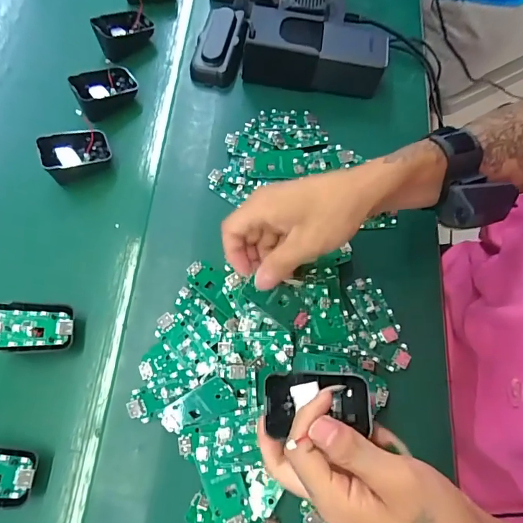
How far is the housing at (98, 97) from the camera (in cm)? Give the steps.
Endpoints: (78, 103), (135, 77)
Actual span: about 7.1 cm
Span in pixels = sqrt((135 - 78)^2 + (103 - 77)^2) = 63 px
Focal length: about 420 px
Distance from the camera = focal length * actual span / span in pixels = 420 * 7.1 / 63 = 47.3 cm
